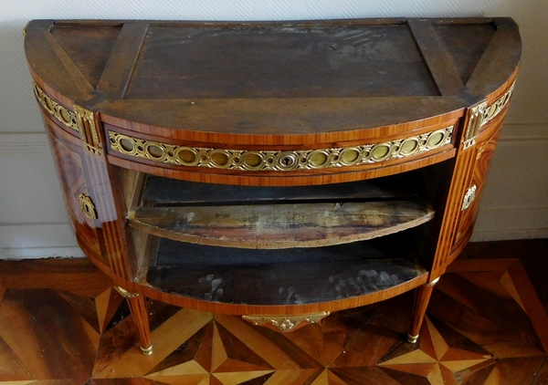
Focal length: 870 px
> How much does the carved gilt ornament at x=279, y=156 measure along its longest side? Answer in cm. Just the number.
73
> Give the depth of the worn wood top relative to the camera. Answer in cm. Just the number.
203
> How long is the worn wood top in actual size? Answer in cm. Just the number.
111
